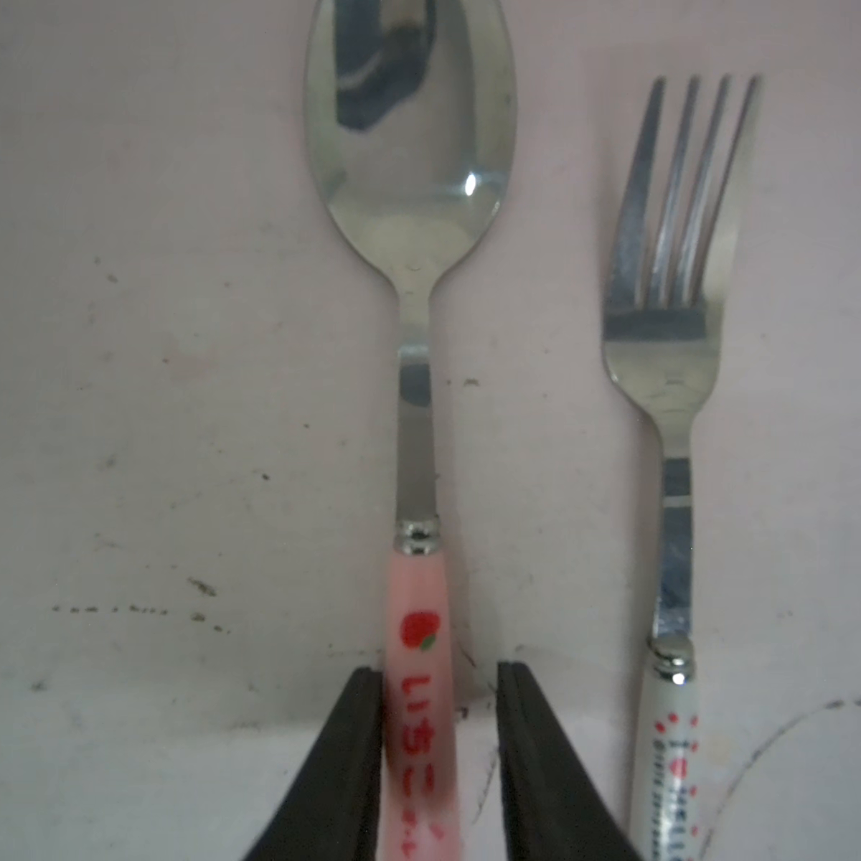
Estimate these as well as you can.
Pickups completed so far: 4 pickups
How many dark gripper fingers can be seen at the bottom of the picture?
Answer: There are two dark gripper fingers.
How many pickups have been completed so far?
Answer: 4 pickups
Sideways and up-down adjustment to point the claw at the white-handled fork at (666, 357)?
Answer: Right 4.3 centimeters / up 5.6 centimeters.
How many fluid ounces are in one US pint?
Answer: There are 16 US fluid ounces in one US pint.
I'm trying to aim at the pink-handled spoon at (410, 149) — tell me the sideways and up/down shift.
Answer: Left 0.6 centimeters / up 8.9 centimeters.
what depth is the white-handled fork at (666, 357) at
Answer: 9.3 centimeters.
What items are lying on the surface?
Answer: A spoon and a fork
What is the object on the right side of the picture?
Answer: A fork with a white handle
